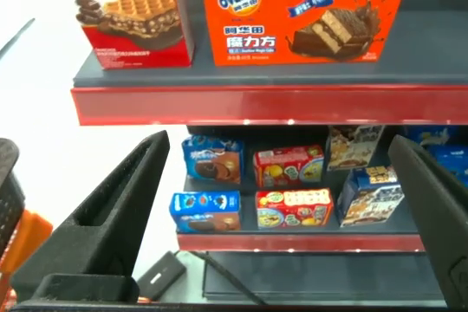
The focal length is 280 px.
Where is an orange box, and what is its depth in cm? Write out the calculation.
Location: (267, 31)
Edge pixels: (210, 32), (387, 32)
Size in the image = 387 - 210 = 177 px
Real size: about 16.2 cm
Depth = focal length * real size / size in the image = 280 * 16.2 / 177 = 25.6 cm
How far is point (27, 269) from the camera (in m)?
0.068
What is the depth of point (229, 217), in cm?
54.0
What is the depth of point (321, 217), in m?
0.568
